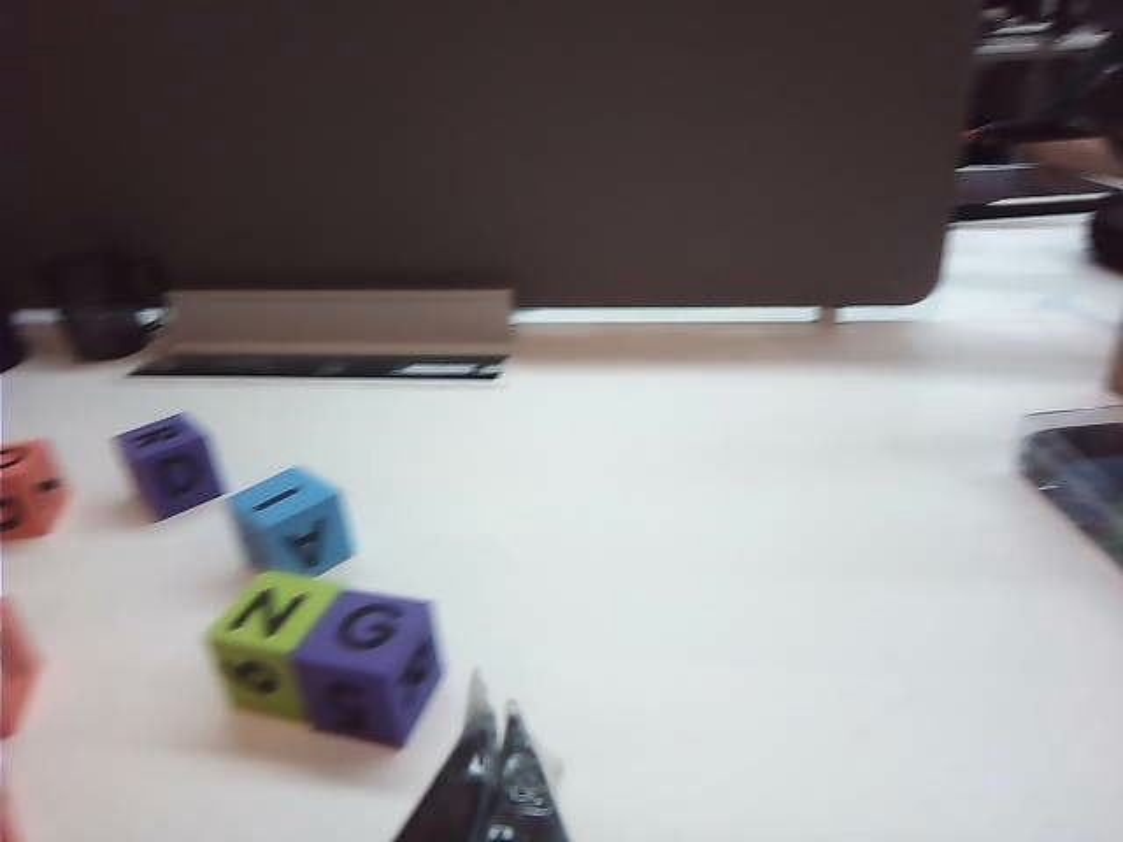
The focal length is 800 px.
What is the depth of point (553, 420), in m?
0.663
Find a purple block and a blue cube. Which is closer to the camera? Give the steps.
Purple block: at (369, 662), depth ≈ 36.3 cm
Blue cube: at (290, 518), depth ≈ 46.9 cm
Comparison: 36.3 < 46.9
Answer: purple block
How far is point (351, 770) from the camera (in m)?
0.371
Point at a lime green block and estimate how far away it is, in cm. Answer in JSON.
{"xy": [255, 639], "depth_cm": 38.0}
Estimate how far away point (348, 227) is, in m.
0.811
